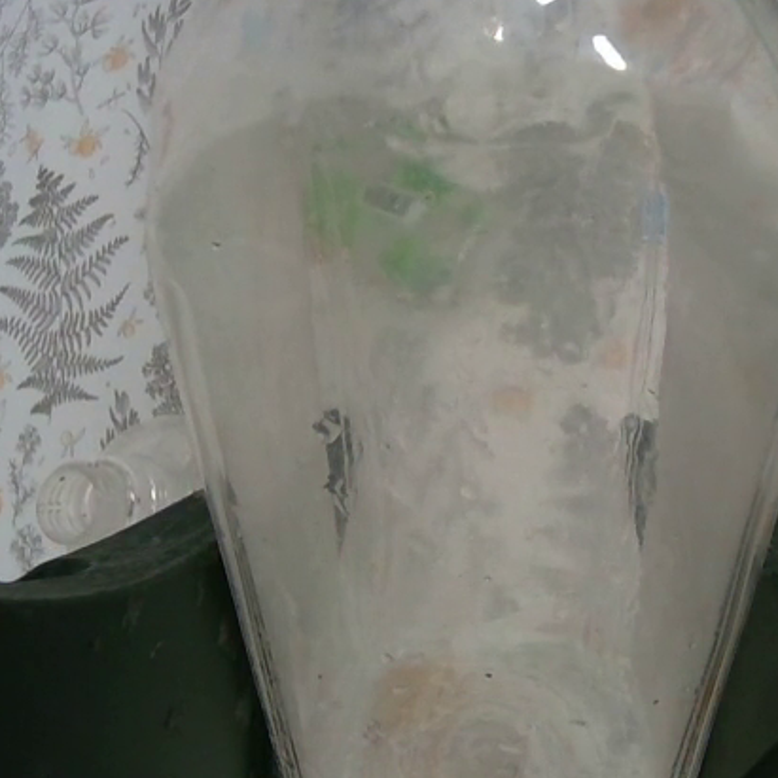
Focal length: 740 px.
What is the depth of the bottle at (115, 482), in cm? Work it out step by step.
Real size ≈ 5.4 cm
Opposite edges: (38, 521), (189, 446)
Size in the image = √((189 - 38)² + (521 - 446)²) = 169 px
Depth = focal length · real size / size in the image = 740 · 5.4 / 169 = 23.6 cm
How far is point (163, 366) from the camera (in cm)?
42.1
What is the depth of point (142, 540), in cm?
8.2
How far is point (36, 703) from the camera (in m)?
0.051
